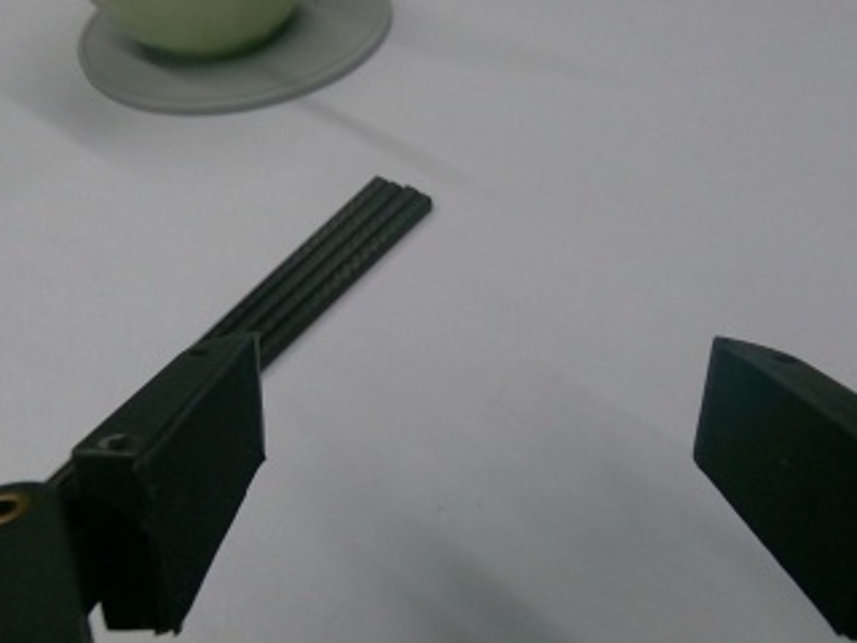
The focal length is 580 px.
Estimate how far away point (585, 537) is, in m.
0.149
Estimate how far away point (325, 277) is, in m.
0.196
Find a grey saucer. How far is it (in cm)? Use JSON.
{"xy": [298, 70], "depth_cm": 27.1}
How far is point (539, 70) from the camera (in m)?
0.272
